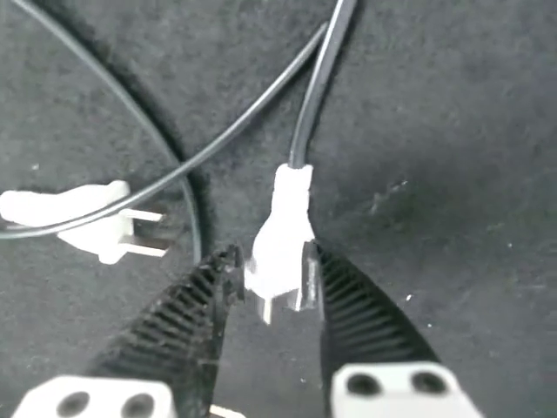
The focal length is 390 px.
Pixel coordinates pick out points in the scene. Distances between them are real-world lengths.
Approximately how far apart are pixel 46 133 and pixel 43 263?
0.054 m

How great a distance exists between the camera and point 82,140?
4.38 inches

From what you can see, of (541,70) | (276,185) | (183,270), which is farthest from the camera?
(183,270)

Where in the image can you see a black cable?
(283, 230)

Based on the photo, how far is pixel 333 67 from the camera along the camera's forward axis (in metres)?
0.093

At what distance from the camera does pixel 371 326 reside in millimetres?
91

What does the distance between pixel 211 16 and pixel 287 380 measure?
5.49 inches

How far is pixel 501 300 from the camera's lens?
0.128 m

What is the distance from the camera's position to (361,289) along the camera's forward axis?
0.102 meters

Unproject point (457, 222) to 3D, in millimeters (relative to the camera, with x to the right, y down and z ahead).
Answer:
(53, 5, 114)

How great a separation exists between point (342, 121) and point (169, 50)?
0.046m

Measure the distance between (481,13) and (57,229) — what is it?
0.124 metres

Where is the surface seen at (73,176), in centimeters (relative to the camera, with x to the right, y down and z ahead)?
(-6.0, -0.8, 11.8)

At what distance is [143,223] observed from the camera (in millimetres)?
126

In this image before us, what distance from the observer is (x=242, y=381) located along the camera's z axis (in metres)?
0.169

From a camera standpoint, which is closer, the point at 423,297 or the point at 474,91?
the point at 474,91

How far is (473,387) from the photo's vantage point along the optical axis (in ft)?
0.509

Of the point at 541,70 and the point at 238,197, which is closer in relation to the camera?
the point at 541,70
